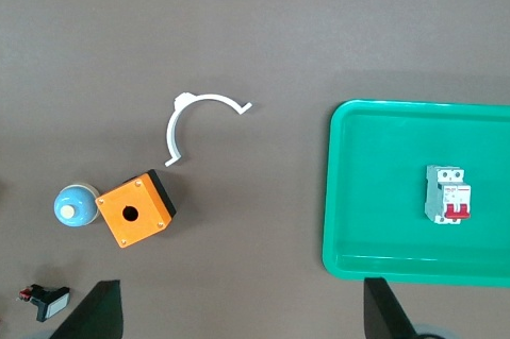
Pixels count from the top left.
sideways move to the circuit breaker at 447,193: right: 24.8 centimetres
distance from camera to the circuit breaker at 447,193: 54.0 centimetres
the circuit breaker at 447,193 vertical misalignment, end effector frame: down: 5.9 centimetres
